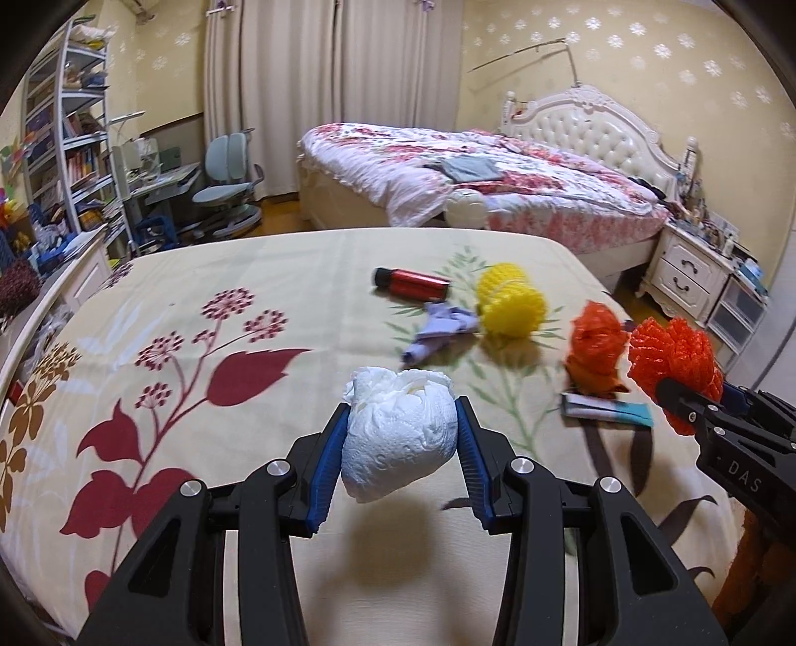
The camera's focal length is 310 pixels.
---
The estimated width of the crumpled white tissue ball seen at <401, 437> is 3.8 cm.
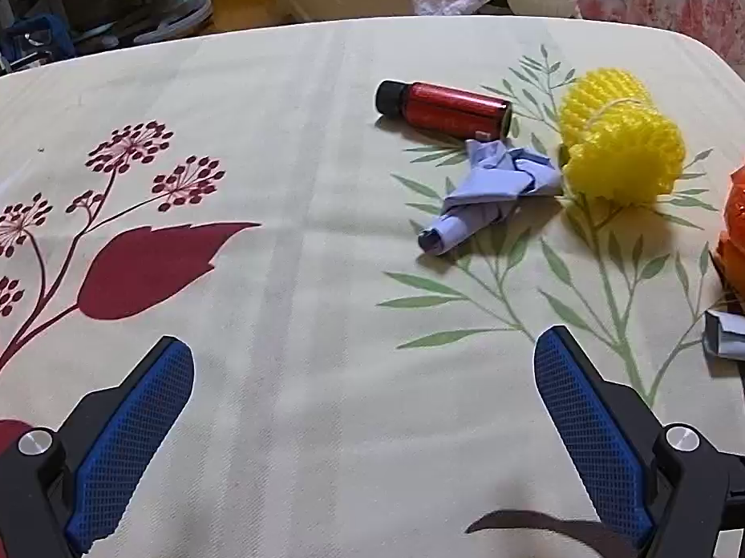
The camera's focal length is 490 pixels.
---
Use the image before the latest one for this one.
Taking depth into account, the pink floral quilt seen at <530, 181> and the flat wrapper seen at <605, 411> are 83.8 cm apart.
